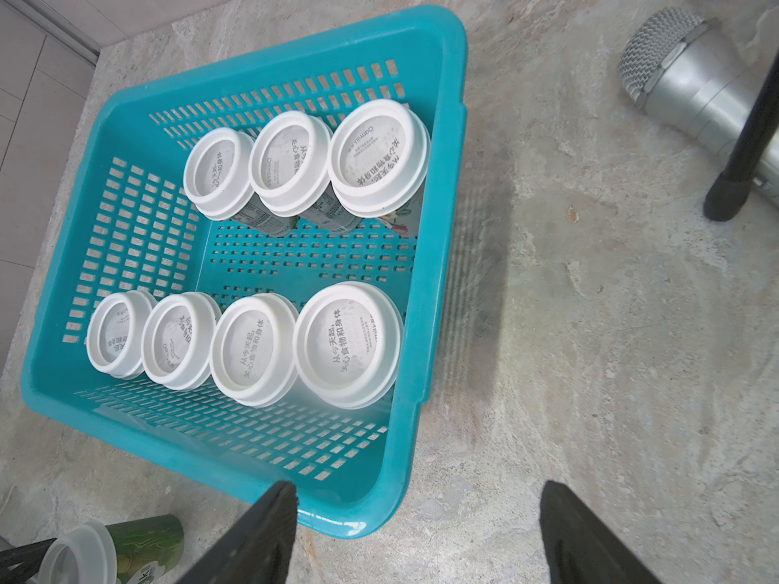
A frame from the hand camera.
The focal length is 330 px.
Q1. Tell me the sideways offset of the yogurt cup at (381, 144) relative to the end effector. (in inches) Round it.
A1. Left: 1 inch

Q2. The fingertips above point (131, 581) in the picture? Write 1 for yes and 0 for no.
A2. 1

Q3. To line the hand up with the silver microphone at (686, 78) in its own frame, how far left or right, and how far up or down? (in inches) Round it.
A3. Right: 6 inches, up: 5 inches

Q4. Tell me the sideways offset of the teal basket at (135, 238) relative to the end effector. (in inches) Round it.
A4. Left: 11 inches

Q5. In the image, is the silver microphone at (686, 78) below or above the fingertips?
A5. Above

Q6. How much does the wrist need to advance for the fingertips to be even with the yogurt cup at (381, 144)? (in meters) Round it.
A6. 0.19 meters

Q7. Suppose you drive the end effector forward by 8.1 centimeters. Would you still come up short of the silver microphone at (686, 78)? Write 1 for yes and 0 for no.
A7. 1

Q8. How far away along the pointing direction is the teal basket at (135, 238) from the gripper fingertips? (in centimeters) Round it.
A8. 26 centimeters

